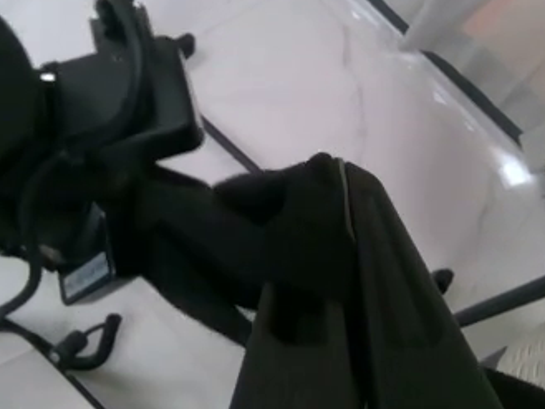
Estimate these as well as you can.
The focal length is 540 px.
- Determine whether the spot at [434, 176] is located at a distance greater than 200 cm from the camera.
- nope
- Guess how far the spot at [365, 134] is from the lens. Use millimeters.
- around 1197 mm
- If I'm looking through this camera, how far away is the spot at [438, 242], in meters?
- around 1.140 m
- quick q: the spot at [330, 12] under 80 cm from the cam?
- nope
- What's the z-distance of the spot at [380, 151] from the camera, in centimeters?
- around 119.2 cm
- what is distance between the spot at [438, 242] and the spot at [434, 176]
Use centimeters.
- around 16.1 cm
